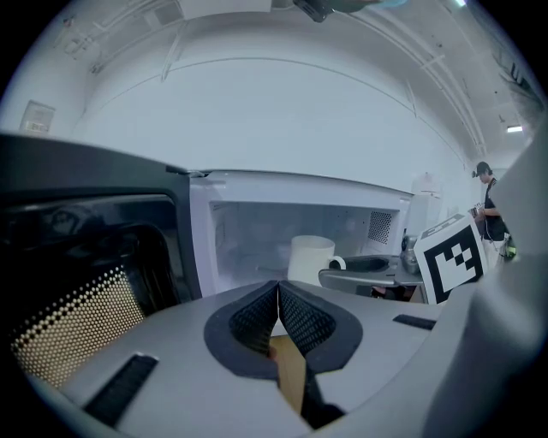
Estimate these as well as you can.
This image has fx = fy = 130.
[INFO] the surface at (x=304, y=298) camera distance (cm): 7
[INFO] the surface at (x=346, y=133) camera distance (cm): 14
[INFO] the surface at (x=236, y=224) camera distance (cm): 37
